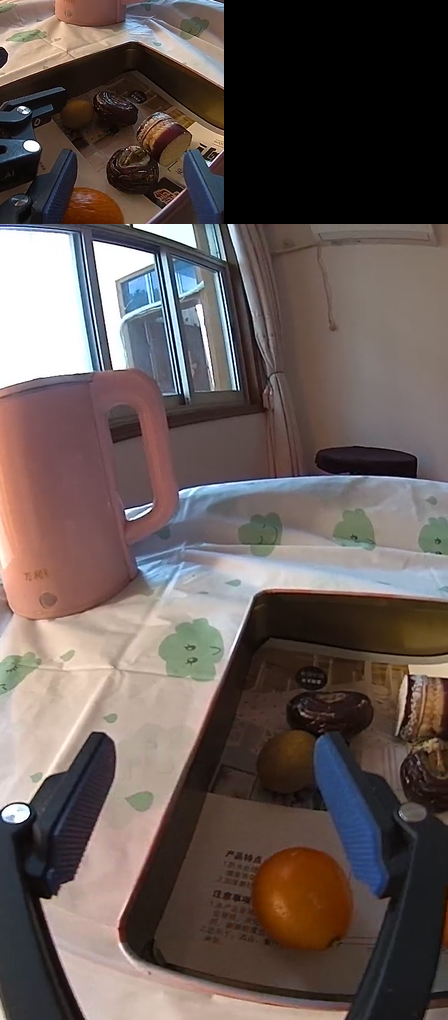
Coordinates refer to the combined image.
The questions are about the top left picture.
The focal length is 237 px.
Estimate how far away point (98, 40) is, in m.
0.349
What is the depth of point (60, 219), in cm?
8.1
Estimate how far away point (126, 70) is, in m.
0.269
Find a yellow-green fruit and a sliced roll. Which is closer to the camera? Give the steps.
Yellow-green fruit: pixel (79, 113), depth ~ 18.8 cm
Sliced roll: pixel (165, 135), depth ~ 16.4 cm
Depths: 16.4 < 18.8
Closer: sliced roll
